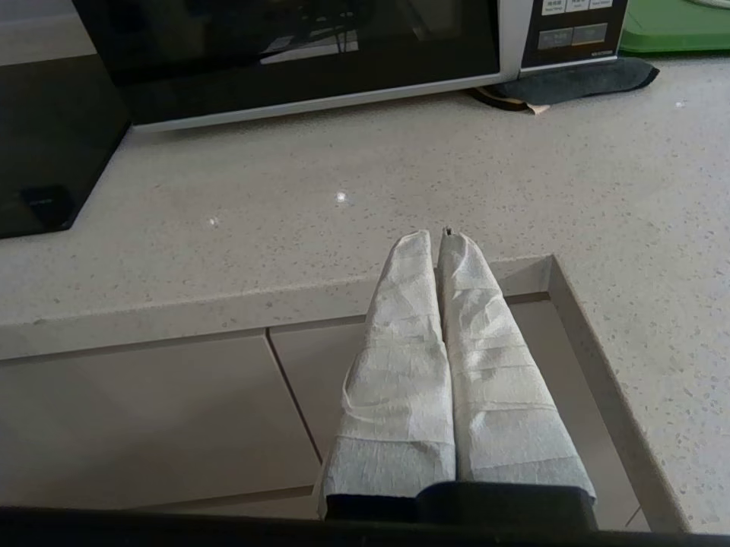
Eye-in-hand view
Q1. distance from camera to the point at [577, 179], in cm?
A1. I'd say 39.9 cm.

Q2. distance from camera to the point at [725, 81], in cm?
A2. I'd say 48.5 cm.

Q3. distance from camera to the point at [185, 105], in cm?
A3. I'd say 47.1 cm.

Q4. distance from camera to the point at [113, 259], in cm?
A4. I'd say 39.0 cm.

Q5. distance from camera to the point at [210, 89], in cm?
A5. I'd say 46.4 cm.

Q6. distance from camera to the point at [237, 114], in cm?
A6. I'd say 48.0 cm.

